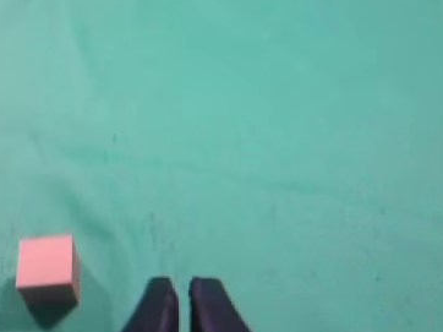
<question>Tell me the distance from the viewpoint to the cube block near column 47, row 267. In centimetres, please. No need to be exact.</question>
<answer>31 cm</answer>
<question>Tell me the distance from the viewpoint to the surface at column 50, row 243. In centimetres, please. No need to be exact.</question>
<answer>32 cm</answer>
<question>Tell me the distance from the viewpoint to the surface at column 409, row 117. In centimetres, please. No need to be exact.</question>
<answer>41 cm</answer>
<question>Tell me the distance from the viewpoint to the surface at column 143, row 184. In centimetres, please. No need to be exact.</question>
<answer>38 cm</answer>
